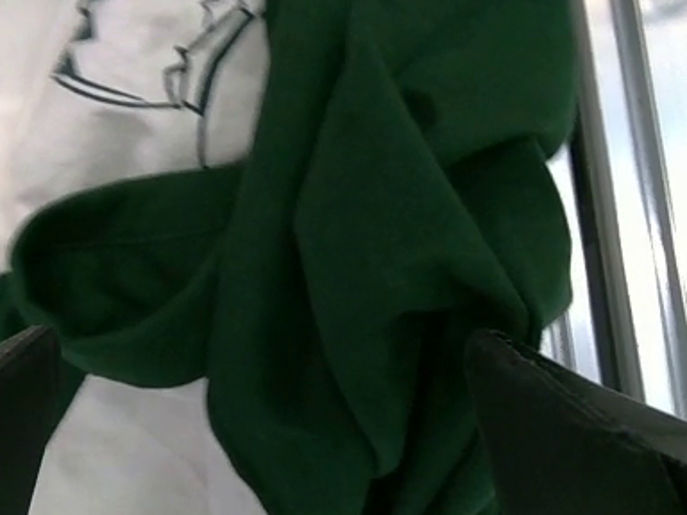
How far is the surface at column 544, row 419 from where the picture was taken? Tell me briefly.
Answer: About 0.113 m from the camera.
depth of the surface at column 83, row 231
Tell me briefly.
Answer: 0.226 m or so.
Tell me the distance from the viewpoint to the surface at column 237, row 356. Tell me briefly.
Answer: Depth: 0.181 m.
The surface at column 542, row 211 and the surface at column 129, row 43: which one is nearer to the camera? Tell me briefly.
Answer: Looks like the surface at column 542, row 211.
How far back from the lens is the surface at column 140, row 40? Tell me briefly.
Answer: 0.217 m, roughly.
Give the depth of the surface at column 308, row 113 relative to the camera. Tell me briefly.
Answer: Looks like 0.193 m.
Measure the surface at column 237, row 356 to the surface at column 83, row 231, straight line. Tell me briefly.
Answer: About 0.082 m.
